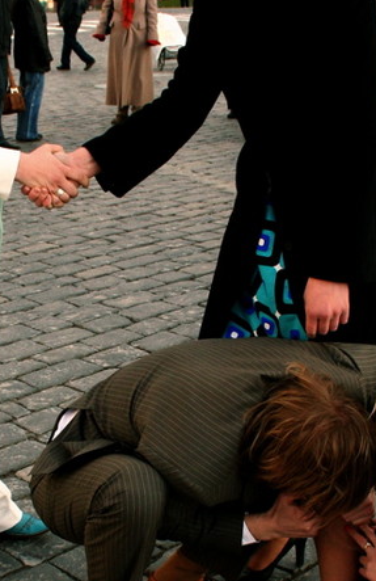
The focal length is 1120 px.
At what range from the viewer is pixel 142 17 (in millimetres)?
12159

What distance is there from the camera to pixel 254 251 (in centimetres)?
305

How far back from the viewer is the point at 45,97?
15.2 m

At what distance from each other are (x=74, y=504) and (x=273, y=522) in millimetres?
483

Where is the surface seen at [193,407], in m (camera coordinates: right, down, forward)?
(0.01, 0.27, 2.58)

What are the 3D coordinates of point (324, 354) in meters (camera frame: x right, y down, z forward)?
(0.34, 0.16, 2.80)

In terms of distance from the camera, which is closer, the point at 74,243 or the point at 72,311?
the point at 72,311

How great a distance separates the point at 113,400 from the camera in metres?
2.75

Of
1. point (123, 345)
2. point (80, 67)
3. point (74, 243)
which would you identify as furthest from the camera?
point (80, 67)

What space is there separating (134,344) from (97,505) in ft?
9.51

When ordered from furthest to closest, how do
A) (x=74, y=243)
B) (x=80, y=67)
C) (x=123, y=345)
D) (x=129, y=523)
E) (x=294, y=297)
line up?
(x=80, y=67) > (x=74, y=243) > (x=123, y=345) > (x=294, y=297) > (x=129, y=523)

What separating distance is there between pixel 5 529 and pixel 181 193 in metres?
6.02

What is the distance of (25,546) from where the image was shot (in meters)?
3.60

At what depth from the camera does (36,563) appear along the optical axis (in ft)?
11.5

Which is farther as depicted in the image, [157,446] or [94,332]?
[94,332]

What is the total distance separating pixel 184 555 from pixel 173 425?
65 cm

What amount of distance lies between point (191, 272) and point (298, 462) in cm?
445

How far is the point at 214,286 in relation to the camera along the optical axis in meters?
3.19

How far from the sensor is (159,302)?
6187mm

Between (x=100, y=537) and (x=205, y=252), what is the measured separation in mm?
4810

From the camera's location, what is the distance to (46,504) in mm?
2752

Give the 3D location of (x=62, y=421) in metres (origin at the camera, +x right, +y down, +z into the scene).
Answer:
(-0.33, 0.34, 2.88)
